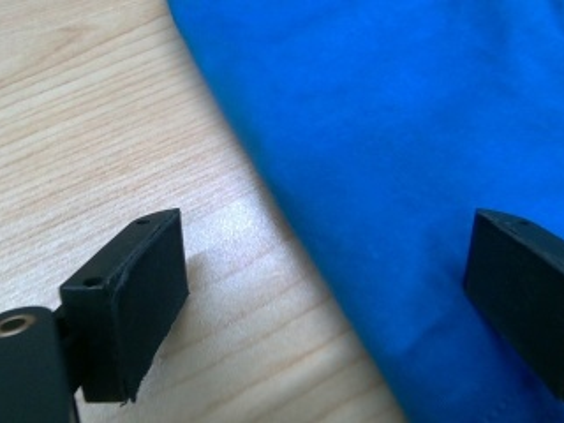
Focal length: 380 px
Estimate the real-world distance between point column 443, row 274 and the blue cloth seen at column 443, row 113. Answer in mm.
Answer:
About 52 mm apart.
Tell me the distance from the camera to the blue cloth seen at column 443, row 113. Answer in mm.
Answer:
117 mm from the camera.
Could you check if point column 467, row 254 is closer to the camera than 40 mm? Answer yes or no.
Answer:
No
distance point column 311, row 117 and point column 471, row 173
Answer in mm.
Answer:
Around 48 mm, point to point.
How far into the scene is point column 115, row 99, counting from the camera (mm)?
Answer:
Close to 130 mm.
